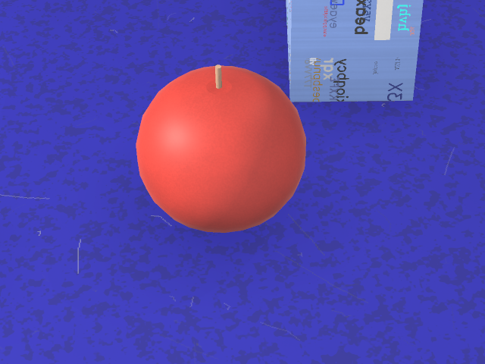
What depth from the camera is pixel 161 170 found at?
45.9cm

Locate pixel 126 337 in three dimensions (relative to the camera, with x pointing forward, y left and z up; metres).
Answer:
(0.452, 0.047, -0.062)

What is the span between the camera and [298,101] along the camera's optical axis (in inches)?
22.16

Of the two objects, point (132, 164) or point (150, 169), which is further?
point (132, 164)

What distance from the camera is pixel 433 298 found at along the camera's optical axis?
464mm

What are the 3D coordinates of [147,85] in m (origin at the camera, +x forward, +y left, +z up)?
(0.576, 0.048, 0.049)

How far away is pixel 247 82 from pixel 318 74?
3.59 inches

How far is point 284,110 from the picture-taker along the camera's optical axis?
0.47 metres

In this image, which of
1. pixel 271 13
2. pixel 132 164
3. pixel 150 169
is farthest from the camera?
pixel 271 13

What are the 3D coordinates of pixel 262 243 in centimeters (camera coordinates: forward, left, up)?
(49.0, -0.9, -2.7)

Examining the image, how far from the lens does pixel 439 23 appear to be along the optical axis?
61.2 centimetres

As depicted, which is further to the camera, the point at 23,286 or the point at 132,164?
the point at 132,164

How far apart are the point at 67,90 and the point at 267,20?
11.9cm

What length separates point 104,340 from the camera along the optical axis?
451mm

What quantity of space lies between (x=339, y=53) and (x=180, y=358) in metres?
0.18

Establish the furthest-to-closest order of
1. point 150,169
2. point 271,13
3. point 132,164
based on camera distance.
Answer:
point 271,13 > point 132,164 > point 150,169

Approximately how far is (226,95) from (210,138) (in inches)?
0.83

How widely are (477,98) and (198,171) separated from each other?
7.03 inches

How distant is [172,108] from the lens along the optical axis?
461 mm

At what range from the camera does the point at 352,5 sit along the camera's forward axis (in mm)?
524

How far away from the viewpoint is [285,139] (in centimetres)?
46.1

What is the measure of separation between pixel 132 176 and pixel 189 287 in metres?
0.08

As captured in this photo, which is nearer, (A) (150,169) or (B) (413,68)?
(A) (150,169)
